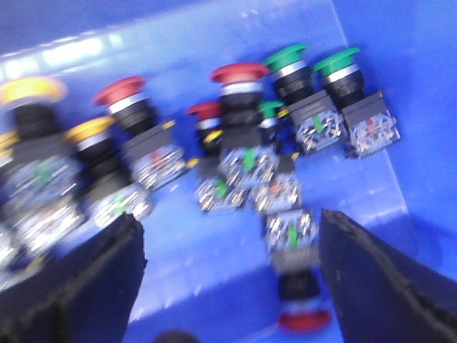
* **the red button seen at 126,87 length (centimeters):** 3.8
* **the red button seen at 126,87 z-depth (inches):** 9.3
